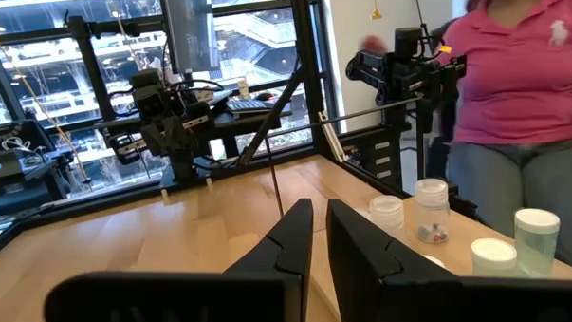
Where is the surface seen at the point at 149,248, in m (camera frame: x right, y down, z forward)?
(-0.231, 0.148, 0.522)

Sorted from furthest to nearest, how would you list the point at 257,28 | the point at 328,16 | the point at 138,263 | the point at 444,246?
1. the point at 257,28
2. the point at 328,16
3. the point at 138,263
4. the point at 444,246

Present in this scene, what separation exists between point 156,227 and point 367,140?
0.612 metres

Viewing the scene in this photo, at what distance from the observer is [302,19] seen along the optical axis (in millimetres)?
718

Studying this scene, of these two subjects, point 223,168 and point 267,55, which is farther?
point 267,55

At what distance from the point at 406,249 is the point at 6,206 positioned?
3339mm

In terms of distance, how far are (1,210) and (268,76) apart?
2.546 meters

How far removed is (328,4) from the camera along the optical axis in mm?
2495

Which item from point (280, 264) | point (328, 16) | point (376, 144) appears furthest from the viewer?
point (328, 16)

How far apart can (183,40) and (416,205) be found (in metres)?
0.766

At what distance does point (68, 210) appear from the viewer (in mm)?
730

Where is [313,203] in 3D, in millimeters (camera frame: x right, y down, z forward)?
(51, 78, 564)

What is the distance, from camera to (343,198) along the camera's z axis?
558 millimetres

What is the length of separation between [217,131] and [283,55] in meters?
2.069

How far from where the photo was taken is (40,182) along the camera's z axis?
2.273 meters

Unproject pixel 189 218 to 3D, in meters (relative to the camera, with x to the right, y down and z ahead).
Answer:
(-0.188, 0.113, 0.602)

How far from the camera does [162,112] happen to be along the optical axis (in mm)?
586

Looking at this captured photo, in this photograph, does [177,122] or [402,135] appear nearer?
[177,122]

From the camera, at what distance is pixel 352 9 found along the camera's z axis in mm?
2500

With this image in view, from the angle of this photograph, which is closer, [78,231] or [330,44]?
[78,231]

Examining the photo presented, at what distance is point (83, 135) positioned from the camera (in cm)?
275.9

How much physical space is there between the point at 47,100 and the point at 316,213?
116.26 inches

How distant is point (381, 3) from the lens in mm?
2483
